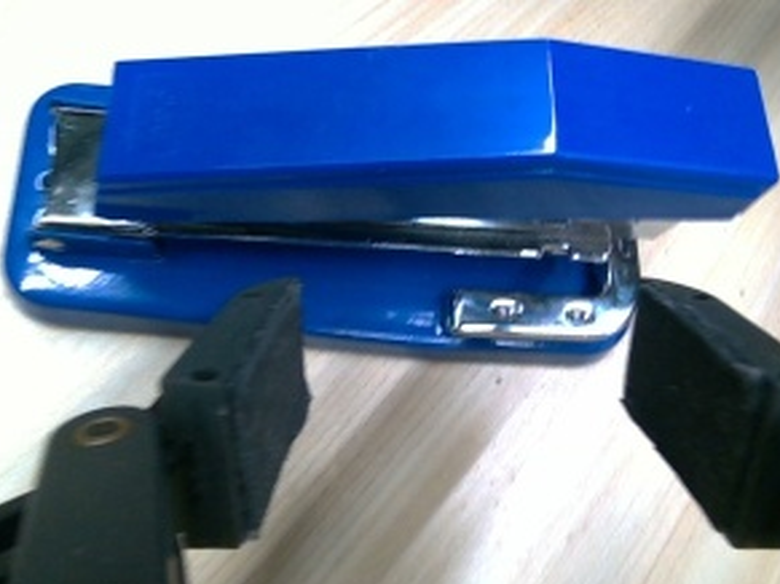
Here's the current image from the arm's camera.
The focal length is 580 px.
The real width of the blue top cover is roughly 0.026 m.
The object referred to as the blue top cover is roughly 0.105 m long.
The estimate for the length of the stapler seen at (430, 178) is 0.133 m.
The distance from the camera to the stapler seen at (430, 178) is 0.088 m.
